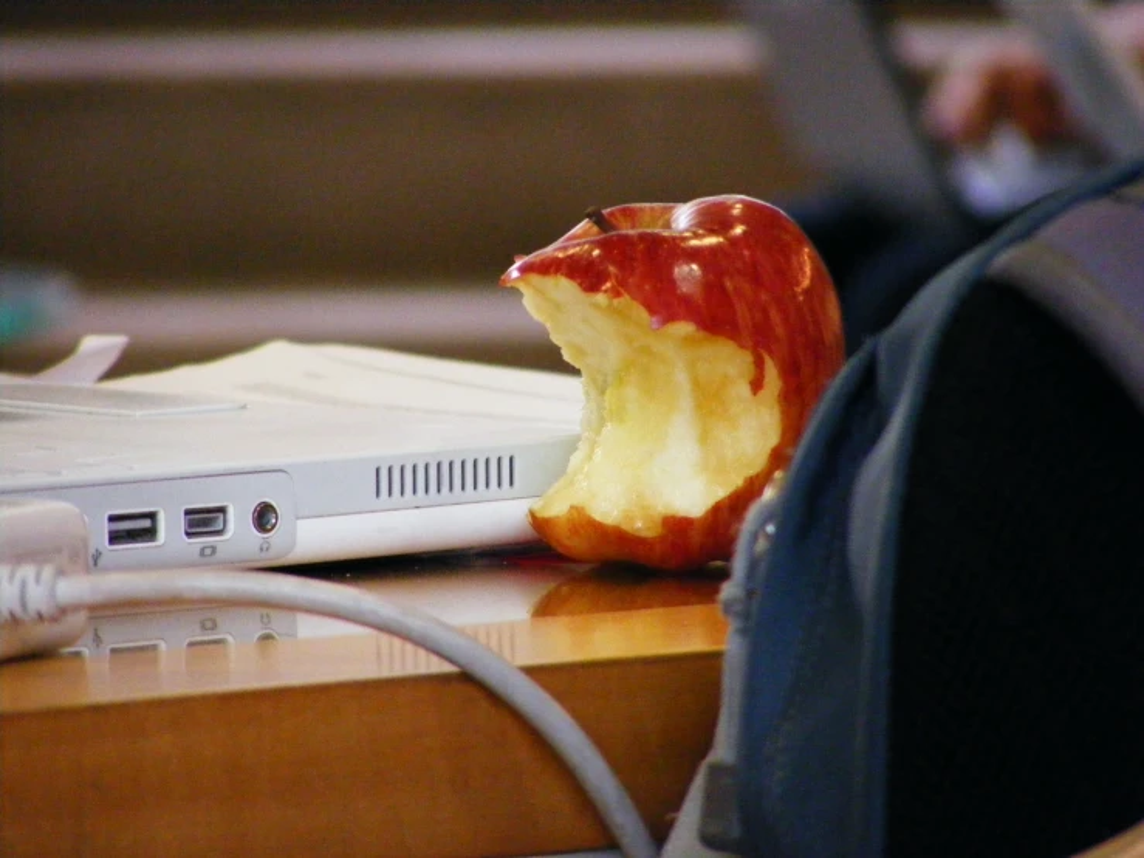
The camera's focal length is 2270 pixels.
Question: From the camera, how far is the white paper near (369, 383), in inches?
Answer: 24.3 inches

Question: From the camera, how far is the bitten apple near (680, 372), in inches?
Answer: 19.6 inches

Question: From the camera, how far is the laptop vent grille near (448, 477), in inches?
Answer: 20.2 inches

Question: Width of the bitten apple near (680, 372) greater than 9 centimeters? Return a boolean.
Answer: False

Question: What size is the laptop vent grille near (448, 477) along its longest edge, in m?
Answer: 0.031 meters

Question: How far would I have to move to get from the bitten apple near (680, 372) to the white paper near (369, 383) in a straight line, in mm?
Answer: 142 millimeters

